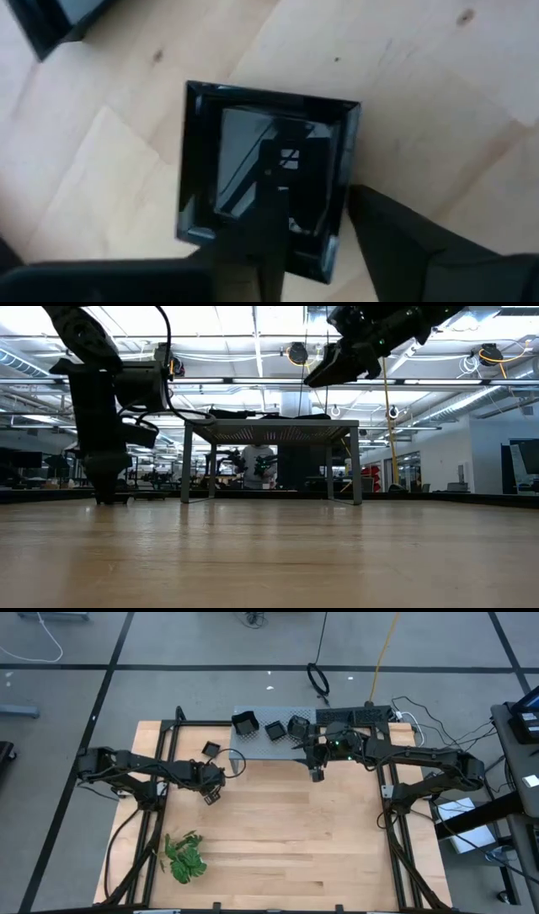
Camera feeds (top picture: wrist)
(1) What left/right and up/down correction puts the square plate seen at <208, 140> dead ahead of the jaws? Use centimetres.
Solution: 3.8 cm to the left and 2.3 cm up to line up with the square plate seen at <208, 140>.
